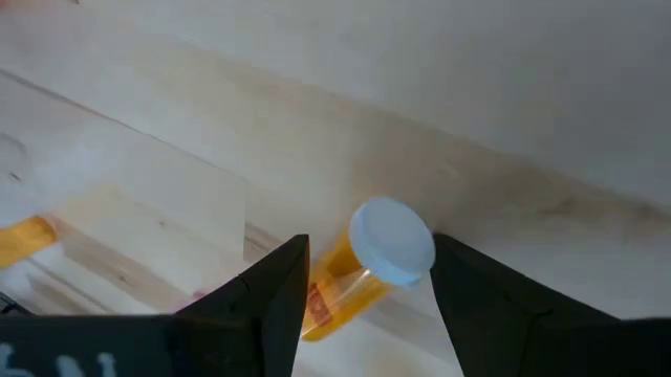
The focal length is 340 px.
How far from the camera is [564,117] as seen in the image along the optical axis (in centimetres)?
7.7

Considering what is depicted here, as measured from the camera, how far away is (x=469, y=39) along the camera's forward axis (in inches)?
3.04

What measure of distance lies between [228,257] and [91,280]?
16.1 cm

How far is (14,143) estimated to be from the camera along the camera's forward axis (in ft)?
0.641

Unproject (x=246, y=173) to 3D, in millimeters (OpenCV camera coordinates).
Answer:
(-35, -7, 128)

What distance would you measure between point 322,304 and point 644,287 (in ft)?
0.304

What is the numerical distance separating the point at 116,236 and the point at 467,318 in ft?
0.651

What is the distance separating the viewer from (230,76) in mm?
110

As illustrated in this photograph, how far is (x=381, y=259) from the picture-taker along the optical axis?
0.304 ft

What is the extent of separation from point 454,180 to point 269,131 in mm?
61

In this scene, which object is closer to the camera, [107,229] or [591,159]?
[591,159]

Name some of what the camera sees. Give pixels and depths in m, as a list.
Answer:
- white cap [390,242]: 0.095 m
- orange medicine bottle [351,278]: 0.113 m

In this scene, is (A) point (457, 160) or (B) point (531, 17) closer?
(B) point (531, 17)

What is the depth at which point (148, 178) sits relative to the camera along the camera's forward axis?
0.156 m

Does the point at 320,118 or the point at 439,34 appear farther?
the point at 320,118

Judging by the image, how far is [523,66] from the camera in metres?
0.075

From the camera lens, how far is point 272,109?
0.109 meters

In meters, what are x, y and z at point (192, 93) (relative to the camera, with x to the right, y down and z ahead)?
(-0.053, -0.035, 0.120)
